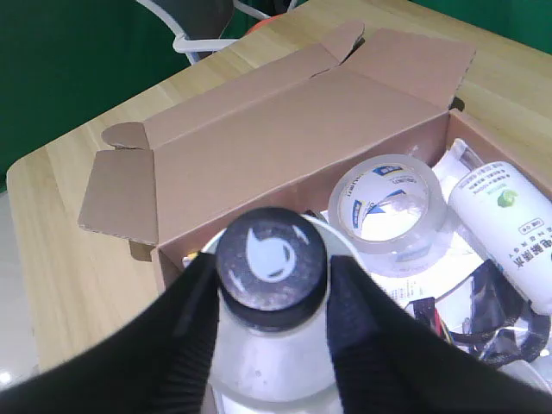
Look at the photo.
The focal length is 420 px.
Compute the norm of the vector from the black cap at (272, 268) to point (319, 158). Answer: Somewhere around 33 centimetres.
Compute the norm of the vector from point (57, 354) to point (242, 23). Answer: Somewhere around 139 centimetres.
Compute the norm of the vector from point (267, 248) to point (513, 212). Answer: Somewhere around 27 centimetres.
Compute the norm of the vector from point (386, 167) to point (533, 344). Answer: Somewhere around 18 centimetres.
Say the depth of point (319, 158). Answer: Depth: 43 centimetres.
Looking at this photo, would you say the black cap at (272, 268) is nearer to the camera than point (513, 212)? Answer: Yes
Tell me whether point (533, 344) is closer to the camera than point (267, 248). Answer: No
